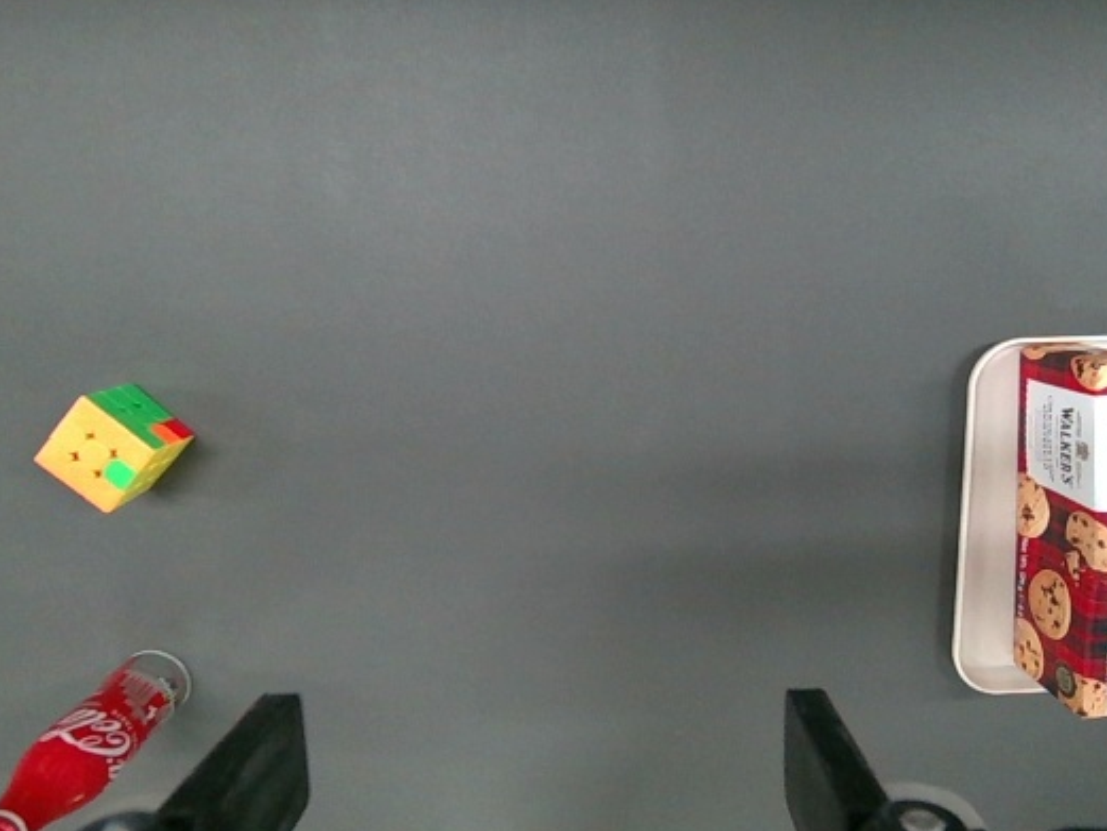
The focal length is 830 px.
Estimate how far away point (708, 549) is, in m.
0.60
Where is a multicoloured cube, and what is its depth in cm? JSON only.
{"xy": [117, 438], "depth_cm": 52.3}
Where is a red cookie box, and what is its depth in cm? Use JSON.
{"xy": [1086, 398], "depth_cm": 50.3}
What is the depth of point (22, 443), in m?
0.58
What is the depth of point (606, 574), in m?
0.60
